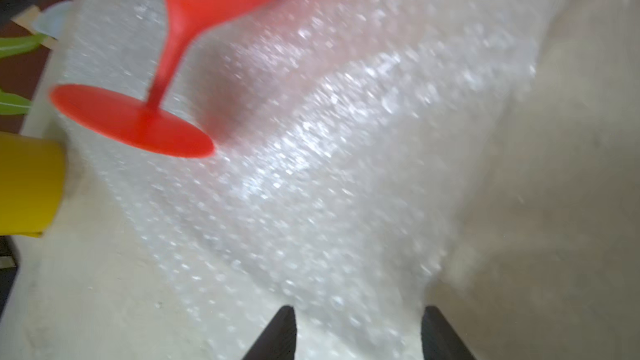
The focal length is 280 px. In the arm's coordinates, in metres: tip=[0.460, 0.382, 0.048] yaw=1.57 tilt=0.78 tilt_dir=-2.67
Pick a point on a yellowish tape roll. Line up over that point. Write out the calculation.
Yellowish tape roll: at (32, 167)
Going straight down, the gripper lands at: (387, 301)
Offset right in the picture ≈ -0.328 m
Offset up in the picture ≈ 0.079 m
Picture right, in the arm's axes = (cos(yaw), sin(yaw)) = (cos(1.57), sin(1.57)) = (0.001, 1.000)
Picture up, in the arm's axes = (-sin(yaw), cos(yaw)) = (-1.000, 0.001)
Move = offset right × picture right + offset up × picture up = -0.328 × (0.001, 1.000) + 0.079 × (-1.000, 0.001) = (-0.079, -0.328) m
Target = tip + move = (0.460, 0.382) + (-0.079, -0.328) = (0.381, 0.054) m
Distance to move = √((-0.079)² + (-0.328)²) = 0.337 m
Lined up already (within 0.02 m)? 0.337 ≥ 0.02, so no
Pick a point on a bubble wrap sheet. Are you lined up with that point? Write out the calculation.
Bubble wrap sheet: at (348, 93)
Going straight down, the gripper lands at: (387, 301)
Offset right in the picture ≈ -0.017 m
Offset up in the picture ≈ 0.093 m
Picture right, in the arm's axes = (cos(yaw), sin(yaw)) = (cos(1.57), sin(1.57)) = (0.001, 1.000)
Picture up, in the arm's axes = (-sin(yaw), cos(yaw)) = (-1.000, 0.001)
Move = offset right × picture right + offset up × picture up = -0.017 × (0.001, 1.000) + 0.093 × (-1.000, 0.001) = (-0.093, -0.017) m
Target = tip + move = (0.460, 0.382) + (-0.093, -0.017) = (0.367, 0.365) m
Distance to move = √((-0.093)² + (-0.017)²) = 0.095 m
Lined up (within 0.02 m)? 0.095 ≥ 0.02, so no
